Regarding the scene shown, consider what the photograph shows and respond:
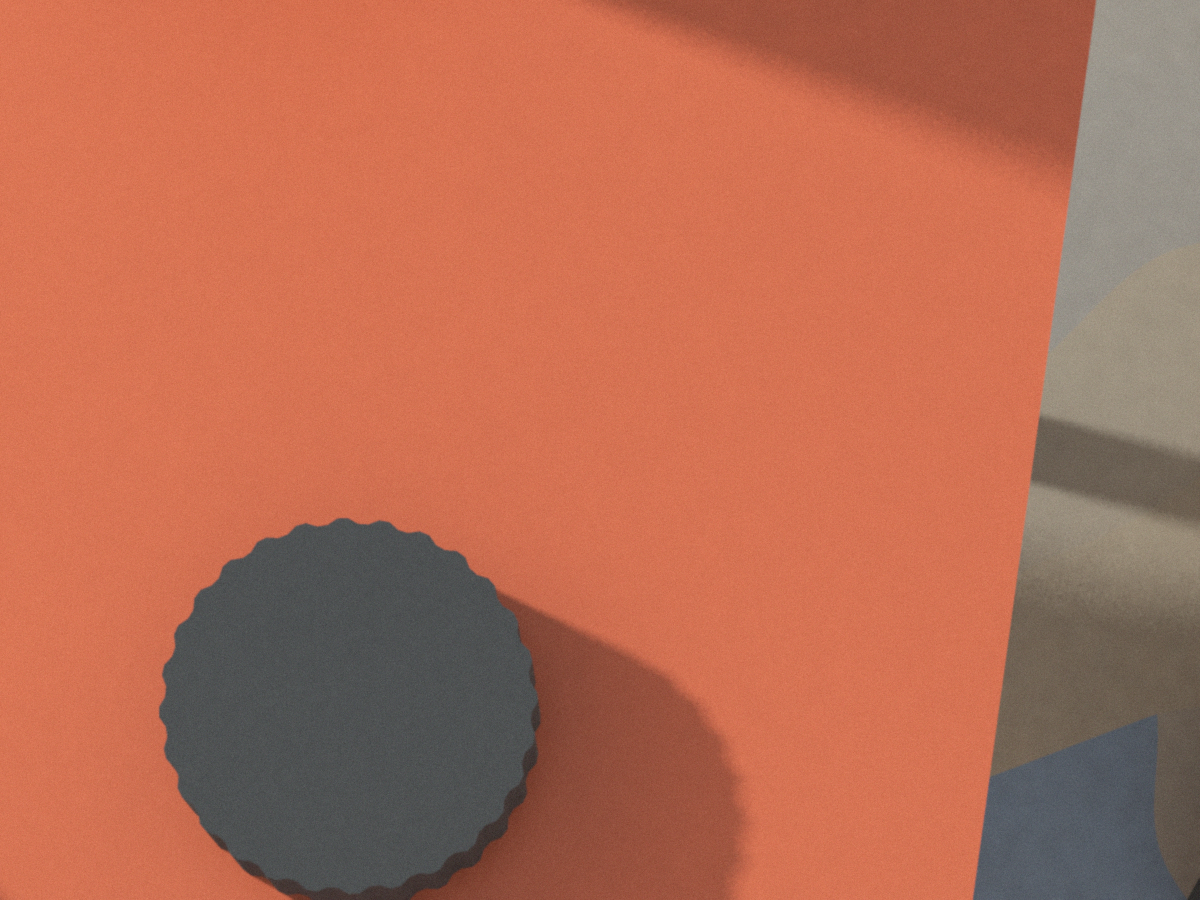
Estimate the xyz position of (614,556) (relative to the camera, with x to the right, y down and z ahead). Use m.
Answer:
(0.002, 0.011, 0.524)

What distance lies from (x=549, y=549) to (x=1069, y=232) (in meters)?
0.686

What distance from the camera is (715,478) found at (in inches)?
20.70

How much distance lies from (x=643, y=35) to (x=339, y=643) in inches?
3.00

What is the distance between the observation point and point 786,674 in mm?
522

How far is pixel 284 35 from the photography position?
53.5 centimetres

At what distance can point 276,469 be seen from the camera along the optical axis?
526mm

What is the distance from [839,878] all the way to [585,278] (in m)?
0.069

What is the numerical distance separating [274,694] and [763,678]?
5.3 centimetres

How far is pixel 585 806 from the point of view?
0.520m

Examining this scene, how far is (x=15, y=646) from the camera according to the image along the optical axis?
52.3 cm

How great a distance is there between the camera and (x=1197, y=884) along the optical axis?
3.811ft

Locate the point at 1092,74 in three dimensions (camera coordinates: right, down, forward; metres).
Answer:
(0.118, -0.090, 1.204)

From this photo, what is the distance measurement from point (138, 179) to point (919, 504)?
0.090 meters

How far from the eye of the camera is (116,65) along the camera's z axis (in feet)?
1.753

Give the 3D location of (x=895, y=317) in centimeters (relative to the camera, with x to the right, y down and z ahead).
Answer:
(3.1, -1.4, 52.9)

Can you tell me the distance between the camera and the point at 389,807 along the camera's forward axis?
1.650 ft

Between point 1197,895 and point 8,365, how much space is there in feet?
2.130
